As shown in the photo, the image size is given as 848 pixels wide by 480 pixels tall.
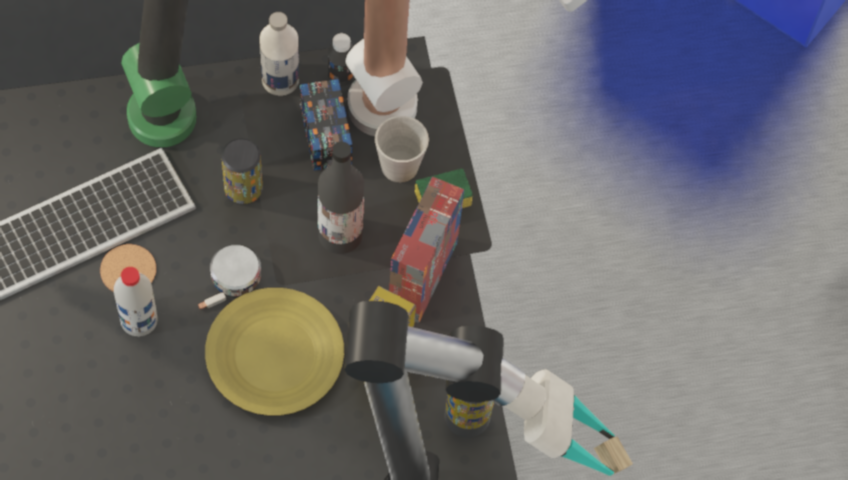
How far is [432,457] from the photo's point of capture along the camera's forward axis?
309.8 cm

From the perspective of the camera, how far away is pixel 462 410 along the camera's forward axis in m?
3.143

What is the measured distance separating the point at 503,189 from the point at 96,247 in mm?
1319

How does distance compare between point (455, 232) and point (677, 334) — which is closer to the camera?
point (455, 232)

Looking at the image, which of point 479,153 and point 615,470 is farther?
point 479,153

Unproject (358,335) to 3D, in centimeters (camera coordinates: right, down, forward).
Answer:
(-8.6, 12.6, 258.9)

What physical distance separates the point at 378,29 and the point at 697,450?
140.5 centimetres

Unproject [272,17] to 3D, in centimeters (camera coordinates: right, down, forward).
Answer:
(-25.8, -37.9, 335.6)

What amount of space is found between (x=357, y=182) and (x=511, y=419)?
1.131m

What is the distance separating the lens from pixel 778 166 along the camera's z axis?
449.7cm

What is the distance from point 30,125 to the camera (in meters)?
3.466

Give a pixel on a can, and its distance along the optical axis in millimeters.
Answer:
[235,270], 3321 millimeters

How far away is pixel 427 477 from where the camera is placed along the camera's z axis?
3.053 metres

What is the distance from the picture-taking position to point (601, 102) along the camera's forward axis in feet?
14.931

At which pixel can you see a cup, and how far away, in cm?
[401,147], 346.4 cm

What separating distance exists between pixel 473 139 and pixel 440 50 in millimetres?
248

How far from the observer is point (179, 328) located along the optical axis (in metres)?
3.307

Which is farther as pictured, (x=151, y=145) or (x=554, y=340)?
(x=554, y=340)

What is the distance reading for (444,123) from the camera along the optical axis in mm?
3506
